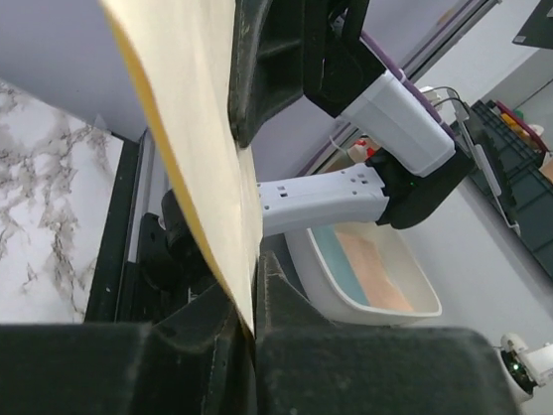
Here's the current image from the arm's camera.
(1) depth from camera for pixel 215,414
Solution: 0.062 metres
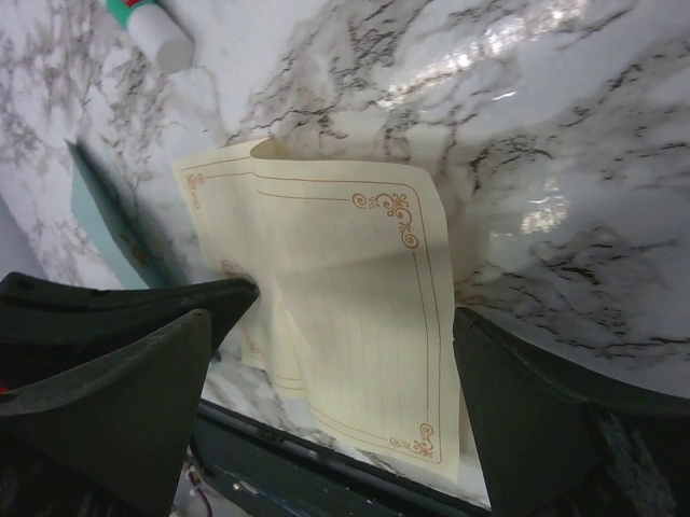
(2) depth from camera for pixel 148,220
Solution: 0.316 metres
